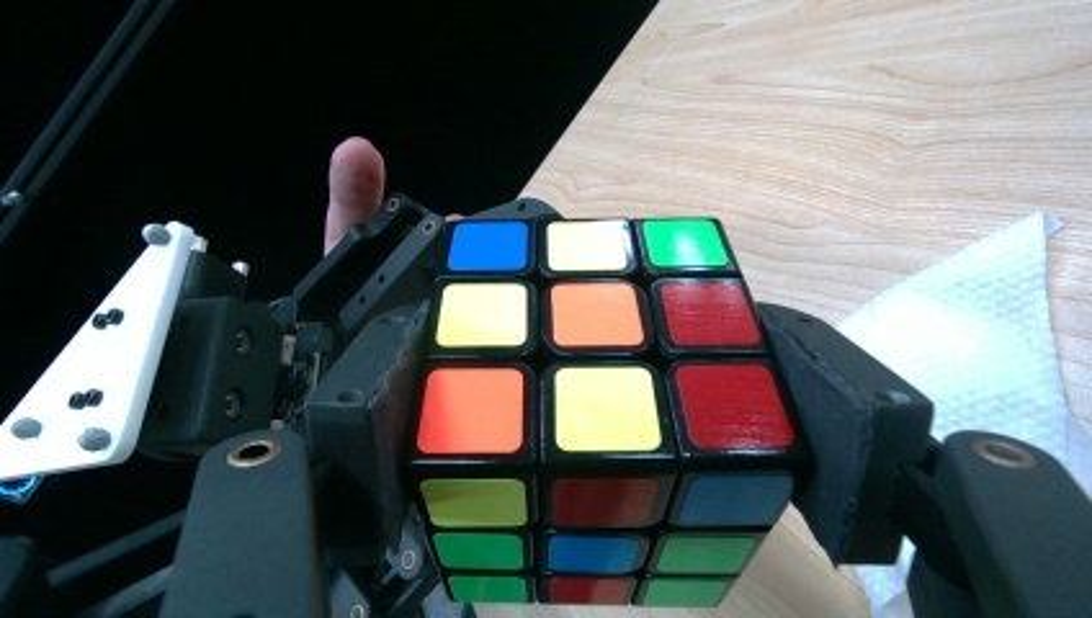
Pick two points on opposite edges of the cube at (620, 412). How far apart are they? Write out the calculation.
Physical size ≈ 5.5 cm
Edge pixels: (415, 412), (791, 412)
Size in the image = 791 − 415 = 376 px
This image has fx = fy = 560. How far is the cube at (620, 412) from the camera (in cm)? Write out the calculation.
Distance = focal length × physical size ÷ size in the image = 560 × 5.5 ÷ 376 = 8.2 cm
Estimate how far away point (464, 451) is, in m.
0.077
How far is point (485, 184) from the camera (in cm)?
112.1
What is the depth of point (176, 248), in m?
0.142
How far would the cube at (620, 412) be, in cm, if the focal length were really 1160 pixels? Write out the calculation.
Distance = focal length × physical size ÷ size in the image = 1160 × 5.5 ÷ 376 = 17.0 cm
